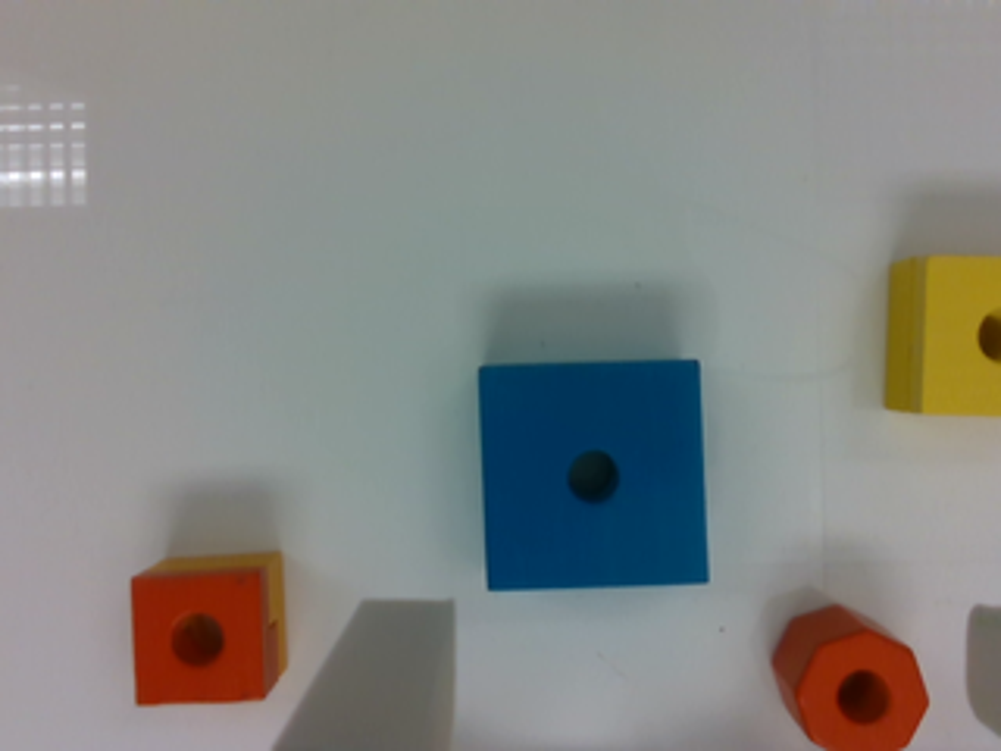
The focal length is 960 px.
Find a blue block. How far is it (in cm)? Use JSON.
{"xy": [592, 445], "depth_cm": 29.9}
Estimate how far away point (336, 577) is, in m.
0.328
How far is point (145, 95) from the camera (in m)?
0.325
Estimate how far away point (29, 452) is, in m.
0.328
